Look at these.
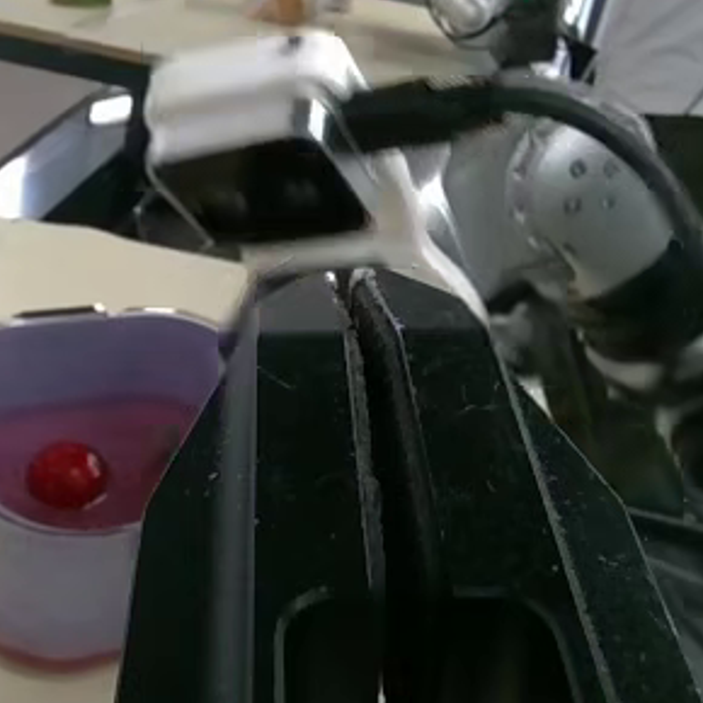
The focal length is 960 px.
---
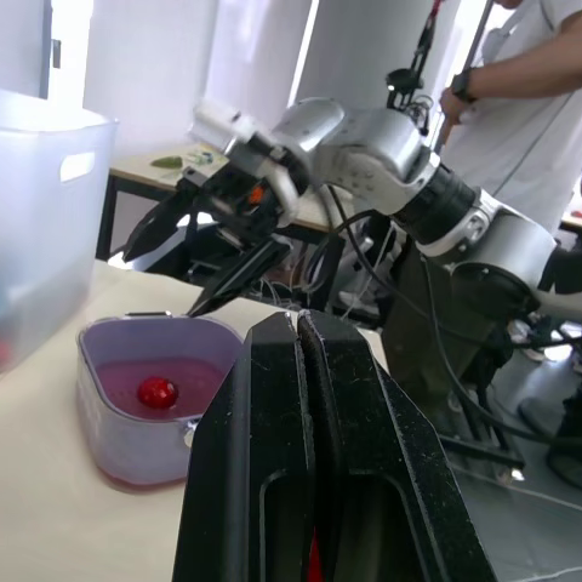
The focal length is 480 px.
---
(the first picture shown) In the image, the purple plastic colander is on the left.
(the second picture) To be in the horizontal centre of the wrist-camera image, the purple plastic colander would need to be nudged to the right.
